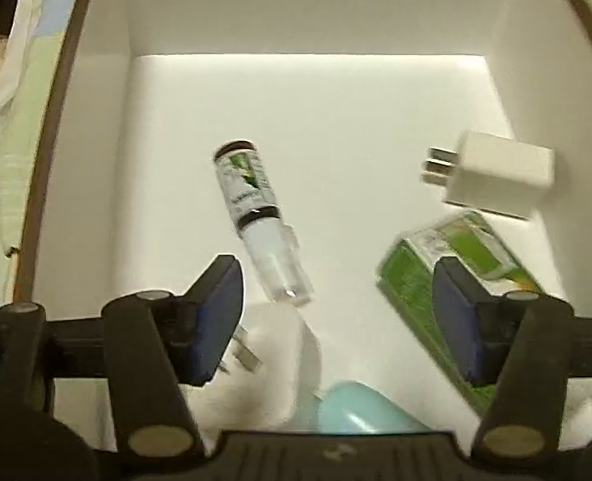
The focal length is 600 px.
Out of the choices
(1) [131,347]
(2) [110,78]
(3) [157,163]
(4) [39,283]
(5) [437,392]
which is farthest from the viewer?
(3) [157,163]

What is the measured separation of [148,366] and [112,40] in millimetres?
264

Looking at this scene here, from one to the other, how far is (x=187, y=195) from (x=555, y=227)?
0.205m

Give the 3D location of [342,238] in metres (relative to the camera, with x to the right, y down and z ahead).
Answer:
(0.025, -0.001, 0.322)

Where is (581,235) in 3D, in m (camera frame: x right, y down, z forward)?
(0.146, 0.002, 0.288)

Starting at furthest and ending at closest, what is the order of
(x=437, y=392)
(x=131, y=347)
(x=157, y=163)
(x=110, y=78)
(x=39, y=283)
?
(x=157, y=163), (x=110, y=78), (x=437, y=392), (x=39, y=283), (x=131, y=347)

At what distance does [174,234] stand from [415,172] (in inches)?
5.56

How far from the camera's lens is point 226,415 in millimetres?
237

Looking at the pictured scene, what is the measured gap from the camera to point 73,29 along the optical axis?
0.232m

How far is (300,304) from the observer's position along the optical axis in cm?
30.2

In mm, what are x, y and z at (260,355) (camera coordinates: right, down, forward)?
(-15, 48, 247)

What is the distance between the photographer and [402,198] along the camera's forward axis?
13.16 inches

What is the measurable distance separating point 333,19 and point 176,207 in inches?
5.88

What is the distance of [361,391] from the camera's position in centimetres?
25.9

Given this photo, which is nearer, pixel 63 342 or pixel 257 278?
pixel 63 342

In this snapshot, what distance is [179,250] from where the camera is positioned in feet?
1.025

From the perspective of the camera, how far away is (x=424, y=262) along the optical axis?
26.8cm

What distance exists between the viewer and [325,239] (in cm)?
32.0

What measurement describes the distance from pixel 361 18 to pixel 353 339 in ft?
0.639

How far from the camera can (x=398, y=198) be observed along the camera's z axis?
33.5 cm

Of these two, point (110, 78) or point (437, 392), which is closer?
point (437, 392)

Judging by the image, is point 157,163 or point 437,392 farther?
point 157,163

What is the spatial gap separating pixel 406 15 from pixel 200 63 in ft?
0.443
